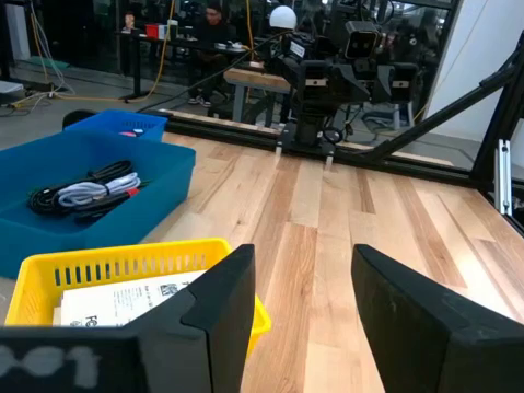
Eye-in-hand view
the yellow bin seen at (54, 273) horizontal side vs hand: left
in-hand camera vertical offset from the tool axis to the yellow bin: 8.7 cm down
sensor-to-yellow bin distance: 26.4 cm
